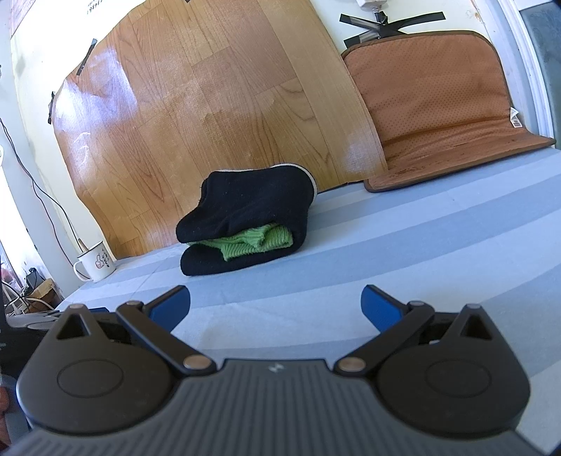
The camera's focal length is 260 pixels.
[INFO] point (372, 314) distance from viewpoint: 11.2 centimeters.
[INFO] measured depth of point (424, 140): 40.2 centimeters.
[INFO] camera depth of point (155, 15): 38.9 centimeters.
[INFO] point (134, 182) camera depth: 57.8 centimeters.
[INFO] point (346, 146) depth from viewpoint: 45.0 centimeters.
[INFO] depth reading for point (395, 177): 35.7 centimeters.
